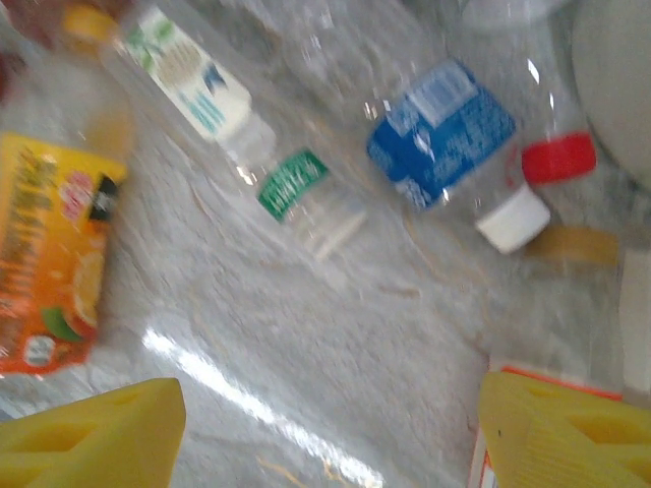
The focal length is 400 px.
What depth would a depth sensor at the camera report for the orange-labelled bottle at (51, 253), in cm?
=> 20.7 centimetres
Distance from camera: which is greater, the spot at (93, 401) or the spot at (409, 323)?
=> the spot at (409, 323)
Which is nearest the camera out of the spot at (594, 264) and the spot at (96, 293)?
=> the spot at (594, 264)
